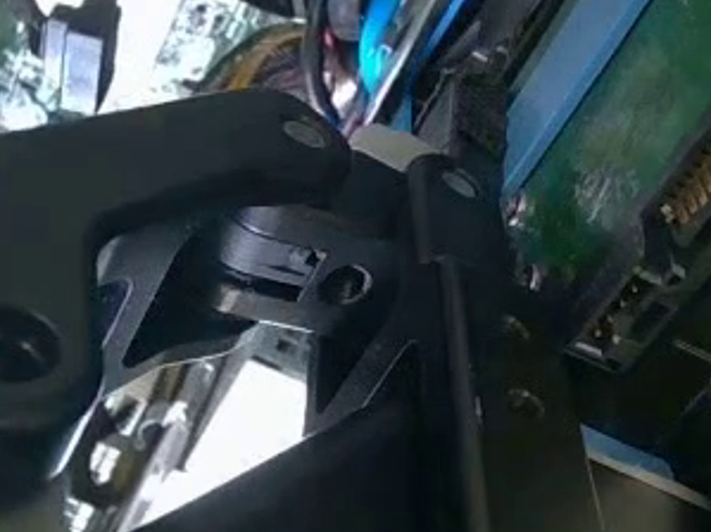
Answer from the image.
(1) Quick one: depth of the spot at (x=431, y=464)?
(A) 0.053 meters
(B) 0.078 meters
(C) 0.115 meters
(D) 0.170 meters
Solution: (B)
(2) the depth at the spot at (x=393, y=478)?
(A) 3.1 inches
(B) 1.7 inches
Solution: (A)
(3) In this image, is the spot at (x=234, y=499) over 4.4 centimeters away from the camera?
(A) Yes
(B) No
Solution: (A)
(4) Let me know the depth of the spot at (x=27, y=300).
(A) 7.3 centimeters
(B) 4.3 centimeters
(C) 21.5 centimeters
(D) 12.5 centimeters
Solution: (A)
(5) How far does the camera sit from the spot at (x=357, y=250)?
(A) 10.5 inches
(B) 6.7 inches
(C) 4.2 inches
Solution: (C)
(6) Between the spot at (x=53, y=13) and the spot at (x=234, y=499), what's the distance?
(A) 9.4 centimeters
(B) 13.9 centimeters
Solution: (A)
